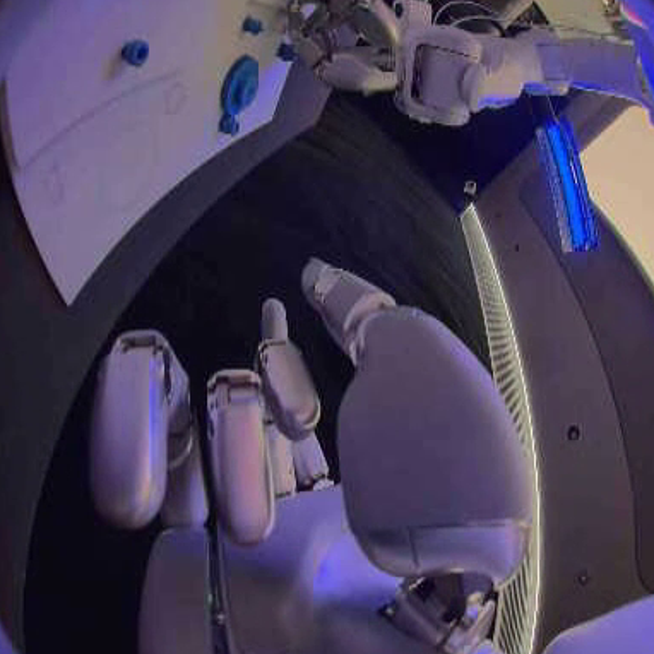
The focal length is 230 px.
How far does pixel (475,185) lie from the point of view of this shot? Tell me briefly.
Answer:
Somewhere near 9.1 ft.
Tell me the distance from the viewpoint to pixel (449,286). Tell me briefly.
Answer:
The depth is 6.0 ft.
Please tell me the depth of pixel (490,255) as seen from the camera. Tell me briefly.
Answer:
That's 7.6 ft.
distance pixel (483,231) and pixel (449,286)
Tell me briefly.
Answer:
About 4.7 ft apart.
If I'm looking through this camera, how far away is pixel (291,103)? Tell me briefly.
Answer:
I'd estimate 1.3 ft.
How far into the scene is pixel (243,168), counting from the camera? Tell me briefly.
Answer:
Pixel (243,168) sits about 1.3 ft away.
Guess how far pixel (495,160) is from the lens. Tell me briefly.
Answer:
The depth is 7.9 ft.
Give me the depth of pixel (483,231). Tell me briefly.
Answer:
It's 8.4 ft away.
